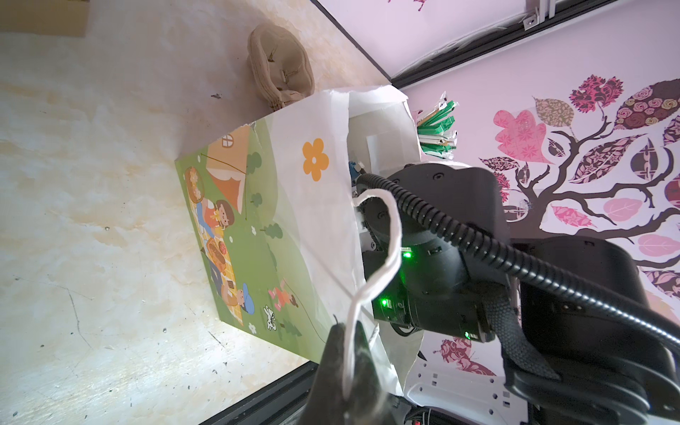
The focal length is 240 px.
Question: Point (573, 267) or point (107, 161): which one is nearer the camera?
Answer: Point (573, 267) is in front.

Question: Please identify which of point (254, 321) and point (321, 372) is nearest the camera.
Answer: Point (321, 372), by the look of it.

Question: Order point (107, 323) and point (563, 192) by distance to the camera: which is closest?
Answer: Point (107, 323) is closer to the camera.

Question: Given 25 cm, is point (536, 205) nearer the camera than that?
Answer: No

